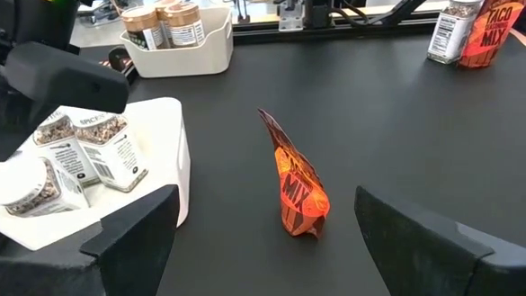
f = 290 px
### An arm moving in from the image's left side grabs the first object it reaches horizontally. Which is it, the red-orange sachet at pixel x=305, y=203 or the white lid at pixel x=15, y=178?
The white lid.

### To slide the red-orange sachet at pixel x=305, y=203 away from the white lid at pixel x=15, y=178, which way should I push it, right or left, from the camera's view?
Right.

